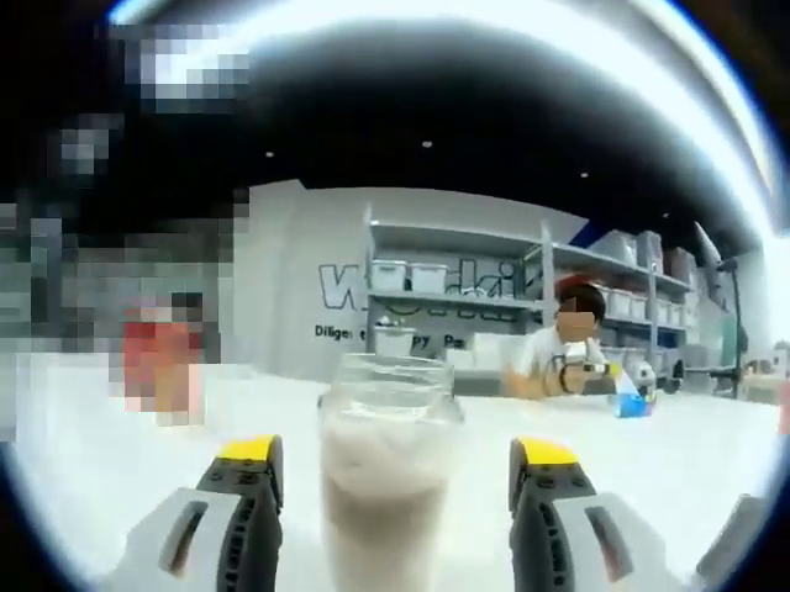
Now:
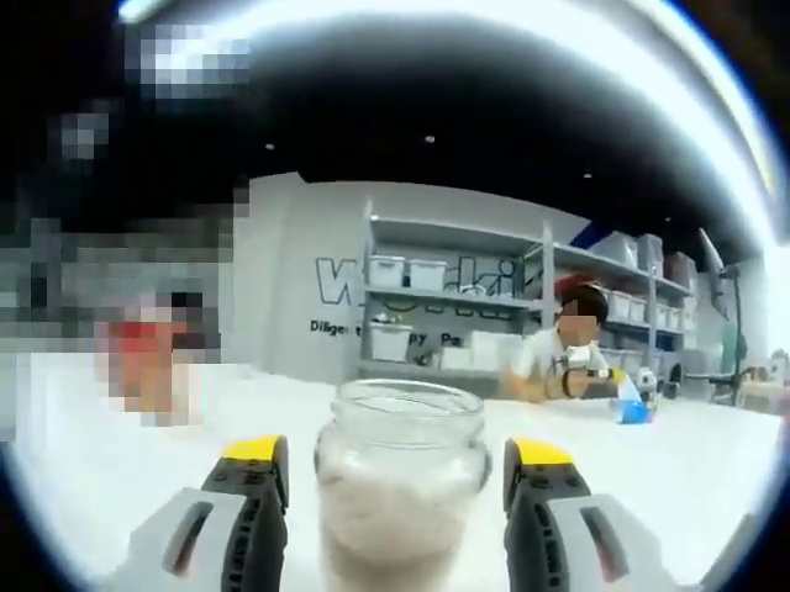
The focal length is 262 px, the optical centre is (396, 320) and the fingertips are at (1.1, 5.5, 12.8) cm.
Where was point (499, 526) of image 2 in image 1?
[504, 524]
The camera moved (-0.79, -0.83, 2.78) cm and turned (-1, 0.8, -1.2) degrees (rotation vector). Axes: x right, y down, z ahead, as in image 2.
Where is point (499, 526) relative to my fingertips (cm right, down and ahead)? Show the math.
In image 1: (504, 524)
Lens distortion: too large to triangulate
Depth by eye: about 19.1 cm
Right of the camera: about 10.5 cm
Down from the camera: about 21.1 cm
Offset = (right, down, depth) - fingertips = (10.5, 21.1, 19.1) - (1.1, 5.5, 12.8) = (9.4, 15.6, 6.3) cm
Between the fingers? no
